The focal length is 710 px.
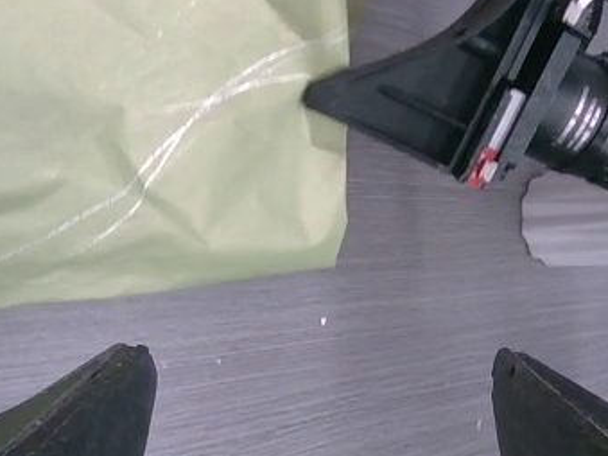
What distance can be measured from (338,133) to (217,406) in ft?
0.55

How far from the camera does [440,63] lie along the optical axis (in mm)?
340

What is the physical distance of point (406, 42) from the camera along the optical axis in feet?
1.67

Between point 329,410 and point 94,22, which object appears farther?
point 329,410

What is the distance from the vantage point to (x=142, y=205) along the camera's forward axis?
12.18 inches

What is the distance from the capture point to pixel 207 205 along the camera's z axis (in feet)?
1.09

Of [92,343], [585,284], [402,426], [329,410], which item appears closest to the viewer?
[92,343]

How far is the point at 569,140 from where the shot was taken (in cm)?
34.1

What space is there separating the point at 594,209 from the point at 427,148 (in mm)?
248

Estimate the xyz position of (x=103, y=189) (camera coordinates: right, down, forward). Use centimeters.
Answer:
(-8.2, -1.6, 29.5)

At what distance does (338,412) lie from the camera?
0.45 metres

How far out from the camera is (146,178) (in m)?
0.31

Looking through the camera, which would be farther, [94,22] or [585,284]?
[585,284]

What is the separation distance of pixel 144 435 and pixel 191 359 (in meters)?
0.25

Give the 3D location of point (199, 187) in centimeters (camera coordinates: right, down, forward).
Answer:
(-4.7, -1.8, 32.7)

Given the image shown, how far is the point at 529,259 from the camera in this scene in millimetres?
597

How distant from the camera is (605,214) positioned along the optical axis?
1.743 feet

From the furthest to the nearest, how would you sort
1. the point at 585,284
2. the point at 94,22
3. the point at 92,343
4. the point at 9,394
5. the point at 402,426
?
the point at 585,284 → the point at 402,426 → the point at 92,343 → the point at 9,394 → the point at 94,22

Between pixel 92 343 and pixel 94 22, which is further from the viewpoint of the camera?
pixel 92 343

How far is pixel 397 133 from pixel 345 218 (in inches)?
2.38

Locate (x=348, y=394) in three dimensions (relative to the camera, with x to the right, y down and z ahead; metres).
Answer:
(0.030, 0.110, 0.459)

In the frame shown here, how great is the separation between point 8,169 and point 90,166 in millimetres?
32

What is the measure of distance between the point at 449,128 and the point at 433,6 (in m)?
0.21
